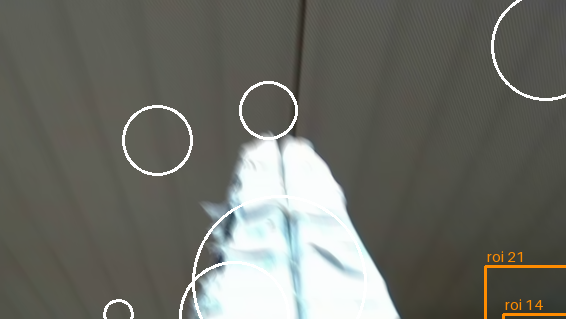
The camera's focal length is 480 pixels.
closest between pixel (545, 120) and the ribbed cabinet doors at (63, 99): The ribbed cabinet doors at (63, 99).
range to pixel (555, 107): 353 mm.
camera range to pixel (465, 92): 334 mm.
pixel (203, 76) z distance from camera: 297 mm.
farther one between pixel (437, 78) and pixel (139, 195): Pixel (139, 195).
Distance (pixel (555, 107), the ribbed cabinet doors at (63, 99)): 338 mm.
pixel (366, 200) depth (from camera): 410 mm.
